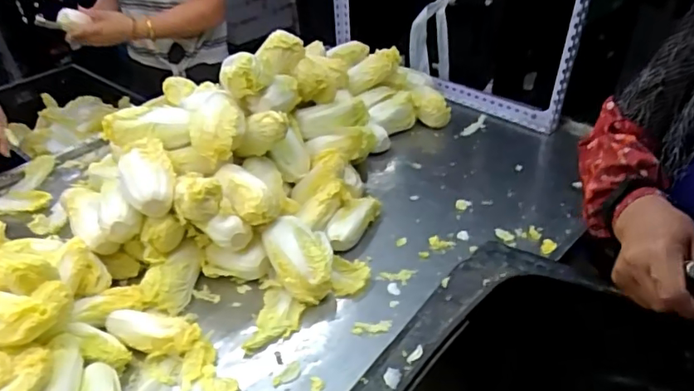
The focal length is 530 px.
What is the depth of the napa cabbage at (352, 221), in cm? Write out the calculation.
Endpoints: (373, 197), (334, 250)
Real size ≈ 12.9 cm
Size in pixels = √((373 - 334)² + (250 - 197)²) = 66 px
Distance = focal length × real size / size in pixels = 530 × 12.9 / 66 = 103.6 cm
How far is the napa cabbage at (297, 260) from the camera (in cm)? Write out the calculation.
Endpoints: (297, 217), (297, 300)
Real size ≈ 14.1 cm
Size in pixels = 300 - 217 = 83 px
Distance = focal length × real size / size in pixels = 530 × 14.1 / 83 = 90.0 cm
